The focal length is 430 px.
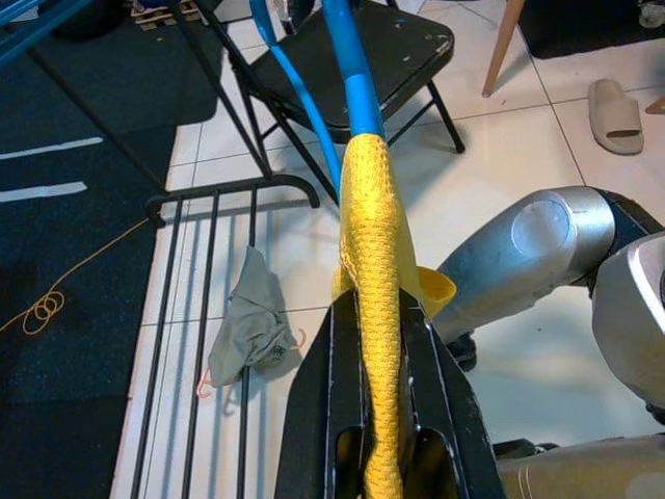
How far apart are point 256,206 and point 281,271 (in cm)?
21.4

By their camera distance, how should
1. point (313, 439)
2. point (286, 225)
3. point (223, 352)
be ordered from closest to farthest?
point (313, 439) < point (223, 352) < point (286, 225)

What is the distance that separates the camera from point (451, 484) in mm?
61

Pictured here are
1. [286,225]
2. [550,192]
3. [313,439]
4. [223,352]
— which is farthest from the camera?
[286,225]

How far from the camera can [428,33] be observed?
2.920 ft

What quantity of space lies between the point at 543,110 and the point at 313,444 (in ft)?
4.70

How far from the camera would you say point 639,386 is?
29.2 cm

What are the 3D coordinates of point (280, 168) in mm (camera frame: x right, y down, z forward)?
(-185, -254, 1344)

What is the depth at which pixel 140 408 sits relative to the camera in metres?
1.02

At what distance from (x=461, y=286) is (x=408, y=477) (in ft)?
1.25

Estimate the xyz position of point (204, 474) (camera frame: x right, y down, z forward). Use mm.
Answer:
(-297, 498, 929)

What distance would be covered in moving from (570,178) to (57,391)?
4.809ft

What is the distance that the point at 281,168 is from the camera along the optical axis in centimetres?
134.3

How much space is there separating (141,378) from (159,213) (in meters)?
0.48

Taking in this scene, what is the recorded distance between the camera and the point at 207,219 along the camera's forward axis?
1280mm

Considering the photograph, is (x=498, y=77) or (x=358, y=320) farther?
(x=498, y=77)

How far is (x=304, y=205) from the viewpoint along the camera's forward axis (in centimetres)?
125.4

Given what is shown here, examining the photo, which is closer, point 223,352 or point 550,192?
point 550,192

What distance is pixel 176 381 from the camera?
1039mm

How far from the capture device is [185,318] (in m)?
1.12

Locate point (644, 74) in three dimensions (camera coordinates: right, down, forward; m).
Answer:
(0.920, -0.525, 1.270)

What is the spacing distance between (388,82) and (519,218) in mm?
568

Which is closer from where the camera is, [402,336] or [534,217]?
[402,336]
